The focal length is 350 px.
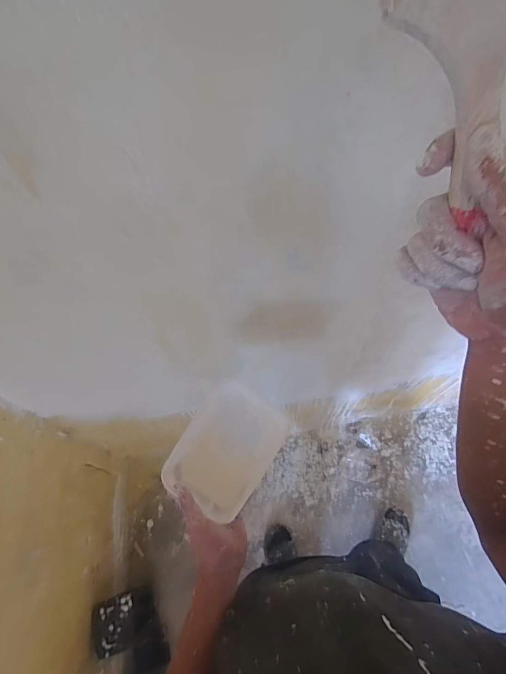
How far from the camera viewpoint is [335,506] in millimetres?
1282

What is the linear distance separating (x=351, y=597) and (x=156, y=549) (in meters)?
1.155

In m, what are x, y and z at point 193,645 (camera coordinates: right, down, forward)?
(-0.065, 0.338, 0.380)

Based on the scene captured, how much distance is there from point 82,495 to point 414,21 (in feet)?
3.797

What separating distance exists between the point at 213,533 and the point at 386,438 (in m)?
1.121

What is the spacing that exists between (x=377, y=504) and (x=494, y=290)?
4.231ft

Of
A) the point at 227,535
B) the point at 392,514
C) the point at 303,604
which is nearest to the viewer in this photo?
the point at 303,604

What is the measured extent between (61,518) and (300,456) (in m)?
0.822

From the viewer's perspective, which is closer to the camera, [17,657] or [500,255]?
[500,255]

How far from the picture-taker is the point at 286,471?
4.382 ft

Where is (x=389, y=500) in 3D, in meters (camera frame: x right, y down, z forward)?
(0.498, 0.596, 1.268)

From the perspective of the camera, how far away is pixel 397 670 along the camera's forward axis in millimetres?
202

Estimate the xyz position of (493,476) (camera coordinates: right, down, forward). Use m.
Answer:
(0.198, 0.115, 0.288)

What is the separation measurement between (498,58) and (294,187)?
0.470 meters

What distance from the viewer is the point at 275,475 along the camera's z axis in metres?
1.333

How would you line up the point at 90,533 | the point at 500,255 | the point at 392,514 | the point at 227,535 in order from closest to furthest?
1. the point at 500,255
2. the point at 227,535
3. the point at 90,533
4. the point at 392,514

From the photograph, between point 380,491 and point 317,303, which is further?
point 380,491

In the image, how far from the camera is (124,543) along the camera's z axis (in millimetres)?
1191

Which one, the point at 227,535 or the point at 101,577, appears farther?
the point at 101,577

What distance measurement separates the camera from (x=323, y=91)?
22.46 inches

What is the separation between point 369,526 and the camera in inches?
48.98

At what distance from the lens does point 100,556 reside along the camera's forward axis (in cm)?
103.7

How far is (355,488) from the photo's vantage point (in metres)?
1.303
